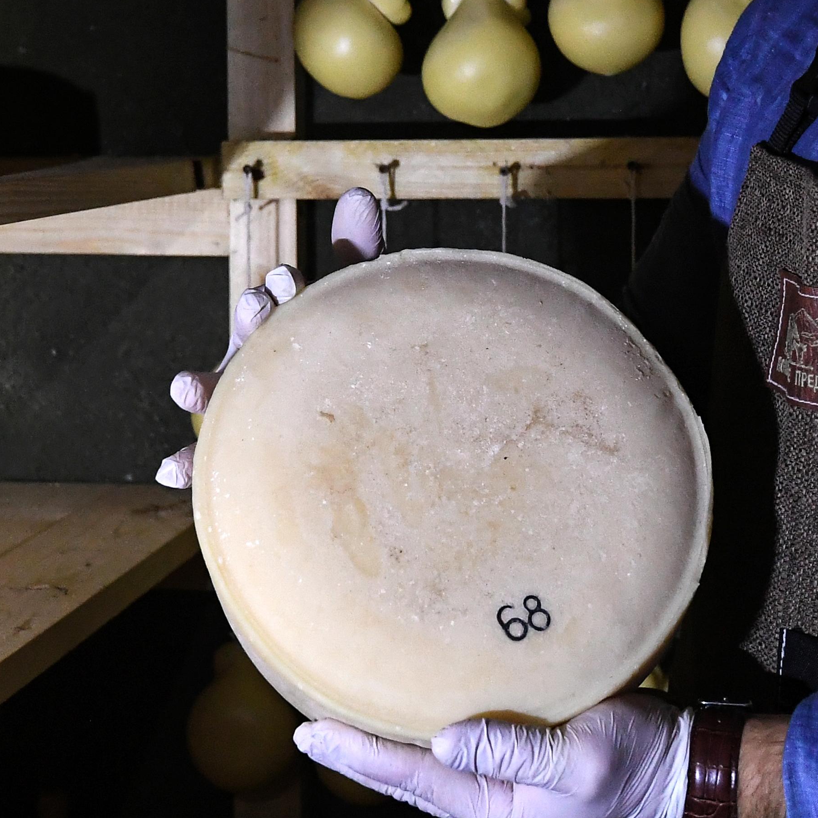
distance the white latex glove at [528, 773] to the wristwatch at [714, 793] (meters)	0.085
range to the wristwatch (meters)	0.768
